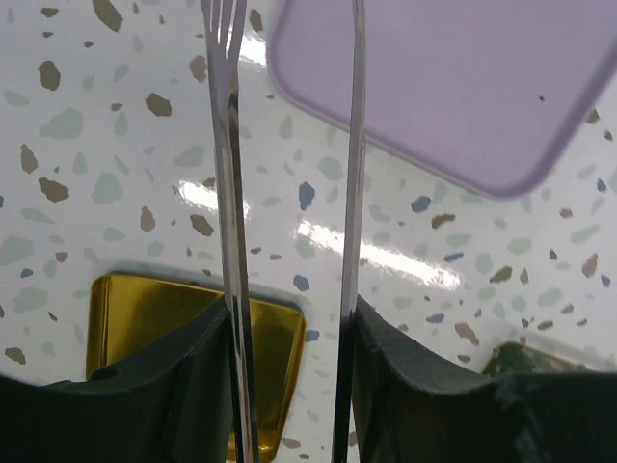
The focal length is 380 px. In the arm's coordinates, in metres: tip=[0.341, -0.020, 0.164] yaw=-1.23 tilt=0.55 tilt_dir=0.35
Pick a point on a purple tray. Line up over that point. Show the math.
Purple tray: at (483, 87)
Spot straight below the gripper: (301, 209)
Gap right in the picture ≈ 0.128 m
Gap up in the picture ≈ 0.091 m
Picture right, in the arm's axes = (cos(yaw), sin(yaw)) = (cos(-1.23), sin(-1.23)) = (0.334, -0.942)
Picture up, in the arm's axes = (-sin(yaw), cos(yaw)) = (0.942, 0.334)
Move = gap right * picture right + gap up * picture up = 0.128 * (0.334, -0.942) + 0.091 * (0.942, 0.334) = (0.128, -0.090) m
Goal = tip + move = (0.341, -0.020) + (0.128, -0.090) = (0.469, -0.110) m
Length of the move = sqrt(0.128^2 + (-0.090)^2) = 0.156 m
Already lined up (within 0.02 m)? 0.156 >= 0.02, so no
